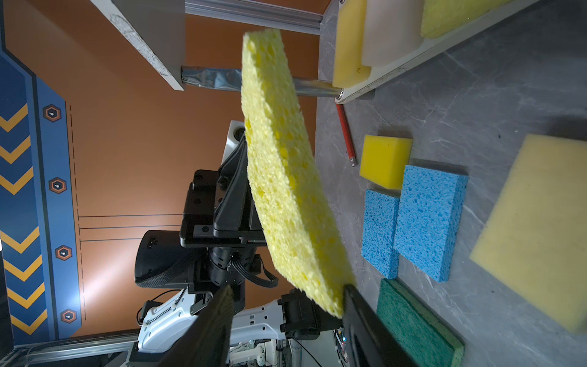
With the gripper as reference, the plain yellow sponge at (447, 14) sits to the right.
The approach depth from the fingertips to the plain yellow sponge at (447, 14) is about 143 mm.
